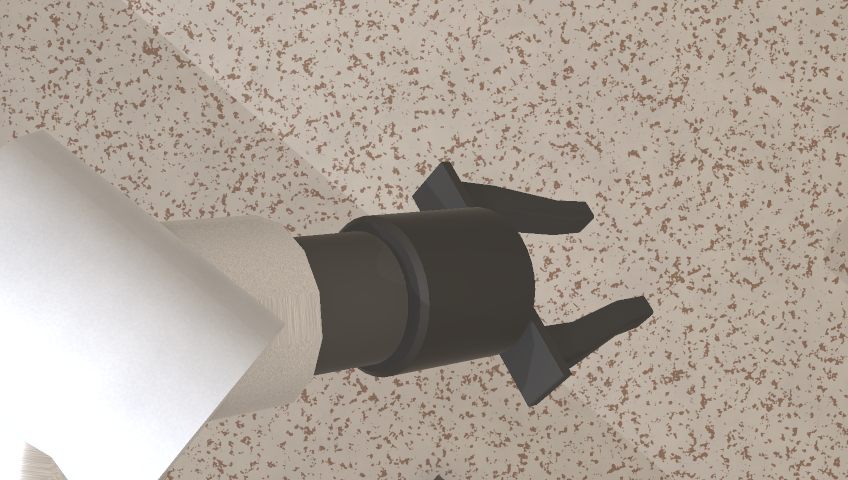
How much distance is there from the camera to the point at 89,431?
0.34 metres

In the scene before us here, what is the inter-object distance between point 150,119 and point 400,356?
3.550 ft

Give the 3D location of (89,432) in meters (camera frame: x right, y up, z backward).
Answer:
(-0.092, -0.053, -0.335)

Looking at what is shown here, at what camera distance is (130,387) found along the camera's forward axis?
0.34 metres

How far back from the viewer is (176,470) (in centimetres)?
148.4

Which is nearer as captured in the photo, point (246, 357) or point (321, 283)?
point (246, 357)

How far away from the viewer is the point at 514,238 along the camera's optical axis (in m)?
0.48

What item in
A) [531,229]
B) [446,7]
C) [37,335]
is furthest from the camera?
[446,7]

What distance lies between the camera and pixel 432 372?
1.48 metres

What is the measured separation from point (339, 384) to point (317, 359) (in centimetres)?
107.3

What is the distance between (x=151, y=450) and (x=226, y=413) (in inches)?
2.38

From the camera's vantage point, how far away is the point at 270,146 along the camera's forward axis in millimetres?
1467

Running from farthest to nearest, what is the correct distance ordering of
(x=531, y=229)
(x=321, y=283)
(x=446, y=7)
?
1. (x=446, y=7)
2. (x=531, y=229)
3. (x=321, y=283)

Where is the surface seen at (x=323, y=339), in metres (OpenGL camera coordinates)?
(-0.034, -0.034, -0.414)

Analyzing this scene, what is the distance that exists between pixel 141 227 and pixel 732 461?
1.25m

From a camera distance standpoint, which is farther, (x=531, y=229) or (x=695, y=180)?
(x=695, y=180)

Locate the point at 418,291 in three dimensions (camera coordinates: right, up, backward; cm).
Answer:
(-0.2, -1.9, -43.8)

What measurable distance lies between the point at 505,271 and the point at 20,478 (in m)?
0.20

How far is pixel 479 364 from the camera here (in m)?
1.48

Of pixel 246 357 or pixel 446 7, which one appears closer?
pixel 246 357

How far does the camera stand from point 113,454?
1.102ft

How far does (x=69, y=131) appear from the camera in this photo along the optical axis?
1.47 m

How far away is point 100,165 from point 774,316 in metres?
0.83
